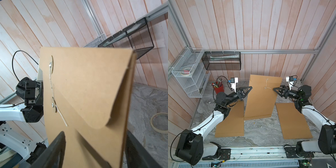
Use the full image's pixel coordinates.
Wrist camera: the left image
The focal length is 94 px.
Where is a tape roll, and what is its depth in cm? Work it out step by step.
Pixel: (163, 131)
Endpoints: (163, 112), (163, 133)
Size in pixels = 133 - 112 = 21 px
Real size ~ 8.9 cm
Distance = focal length * real size / size in pixels = 94 * 8.9 / 21 = 39.8 cm
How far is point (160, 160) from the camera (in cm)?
30.8
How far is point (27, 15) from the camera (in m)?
0.672
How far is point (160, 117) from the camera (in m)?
0.420
